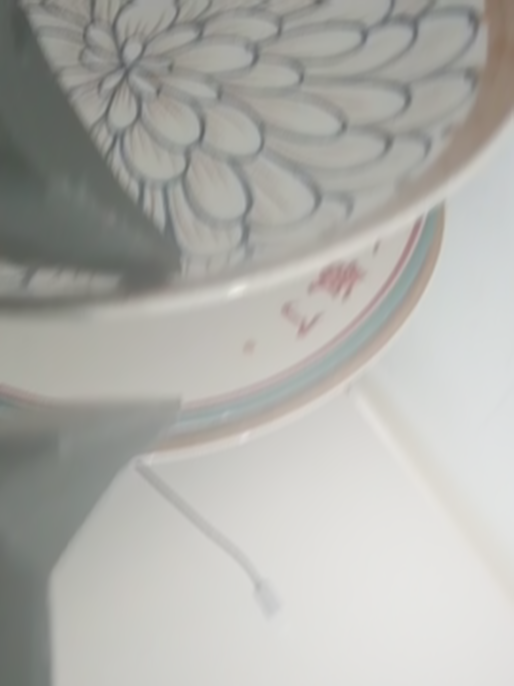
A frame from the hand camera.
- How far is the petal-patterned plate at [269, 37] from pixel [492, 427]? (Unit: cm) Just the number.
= 62.6
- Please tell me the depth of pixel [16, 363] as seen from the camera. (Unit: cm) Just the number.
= 20.1
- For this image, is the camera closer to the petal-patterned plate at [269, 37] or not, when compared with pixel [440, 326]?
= yes
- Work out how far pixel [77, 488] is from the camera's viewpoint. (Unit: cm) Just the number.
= 9.1
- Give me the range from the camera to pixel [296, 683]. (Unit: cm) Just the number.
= 78.4
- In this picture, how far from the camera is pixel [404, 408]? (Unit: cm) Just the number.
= 90.3
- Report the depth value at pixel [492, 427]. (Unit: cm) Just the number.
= 74.7
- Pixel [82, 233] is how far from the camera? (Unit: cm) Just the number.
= 10.6
